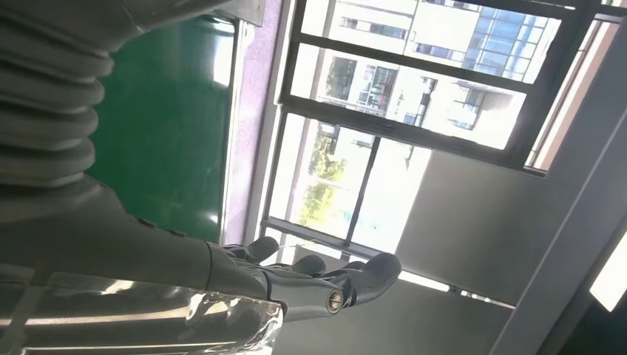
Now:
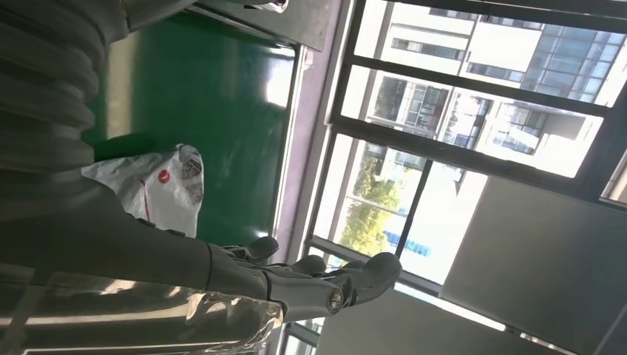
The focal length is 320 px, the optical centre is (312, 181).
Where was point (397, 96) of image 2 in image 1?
[348, 76]
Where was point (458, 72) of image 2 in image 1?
[403, 51]
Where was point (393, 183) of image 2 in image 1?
[347, 161]
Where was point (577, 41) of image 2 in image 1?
[509, 23]
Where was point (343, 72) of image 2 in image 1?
[291, 50]
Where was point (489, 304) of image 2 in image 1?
[435, 269]
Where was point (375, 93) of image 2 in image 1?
[325, 72]
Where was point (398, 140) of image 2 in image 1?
[349, 119]
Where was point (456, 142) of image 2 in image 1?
[405, 120]
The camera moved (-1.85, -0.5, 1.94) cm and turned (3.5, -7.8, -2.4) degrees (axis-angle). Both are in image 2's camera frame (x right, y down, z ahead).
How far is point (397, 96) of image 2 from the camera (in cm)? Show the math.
In image 1: (348, 76)
Lens distortion: small
Without the rotation = (348, 76) rotated by (-3.5, 7.8, 2.4) degrees = (396, 97)
Disparity in x = 396 - 397 = -1 px, too small to triangulate
Estimated depth ~ 296.8 cm
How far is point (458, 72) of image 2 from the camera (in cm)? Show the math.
In image 1: (403, 51)
Lens distortion: small
Without the rotation = (403, 51) rotated by (-3.5, 7.8, 2.4) degrees = (455, 72)
Disparity in x = 455 - 458 = -3 px, too small to triangulate
Estimated depth ~ 275.8 cm
